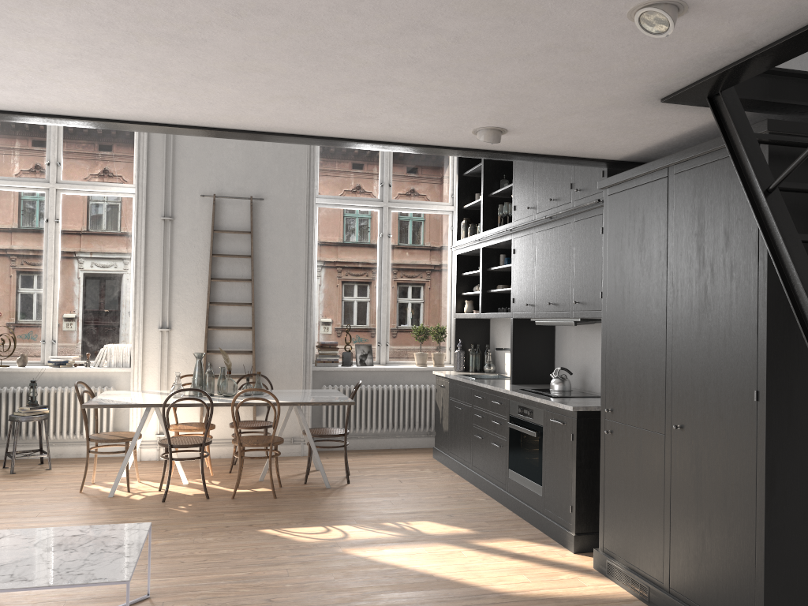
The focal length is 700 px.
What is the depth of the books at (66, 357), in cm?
738.5
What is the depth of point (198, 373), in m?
6.39
